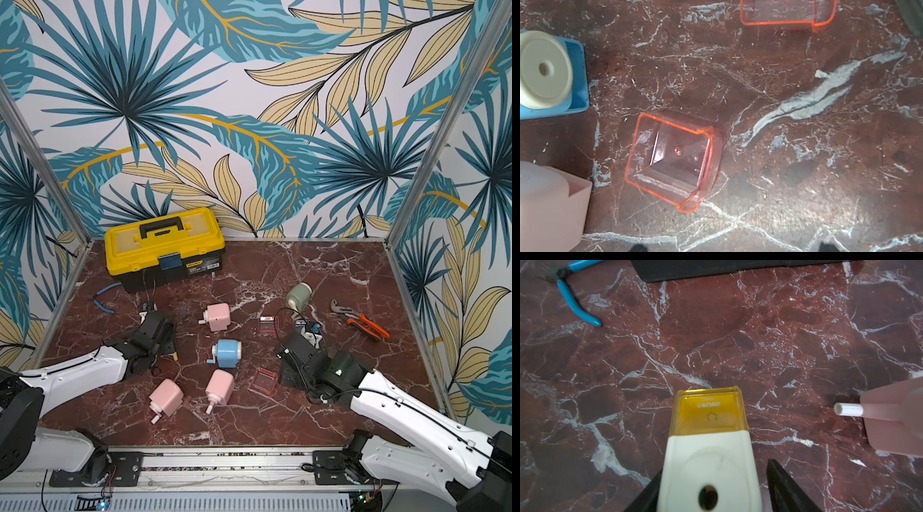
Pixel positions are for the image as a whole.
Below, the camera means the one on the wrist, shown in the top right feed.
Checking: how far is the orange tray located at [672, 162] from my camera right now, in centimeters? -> 24.3 centimeters.
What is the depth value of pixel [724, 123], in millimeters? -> 230 millimeters.
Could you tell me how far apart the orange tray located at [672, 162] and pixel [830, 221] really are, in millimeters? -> 129 millimeters.
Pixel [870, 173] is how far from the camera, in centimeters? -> 20.5 centimeters.
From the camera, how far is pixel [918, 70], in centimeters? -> 19.0 centimeters.
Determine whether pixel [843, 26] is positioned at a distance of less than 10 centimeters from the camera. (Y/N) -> N.
